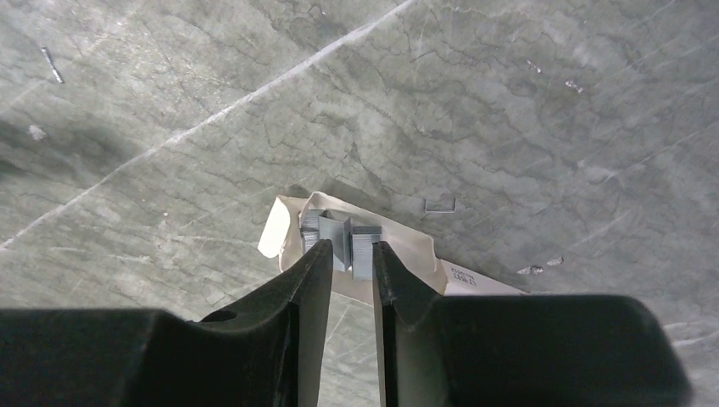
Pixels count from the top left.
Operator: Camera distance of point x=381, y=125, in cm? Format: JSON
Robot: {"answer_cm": 14.1}
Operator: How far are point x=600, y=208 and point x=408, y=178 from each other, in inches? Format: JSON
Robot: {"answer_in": 3.3}
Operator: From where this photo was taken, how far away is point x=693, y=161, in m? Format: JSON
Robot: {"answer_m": 0.145}
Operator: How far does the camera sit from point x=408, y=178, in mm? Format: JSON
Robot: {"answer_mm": 151}
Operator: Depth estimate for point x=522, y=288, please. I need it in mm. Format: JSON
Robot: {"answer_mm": 178}
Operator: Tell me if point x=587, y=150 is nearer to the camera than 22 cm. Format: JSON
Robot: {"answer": true}
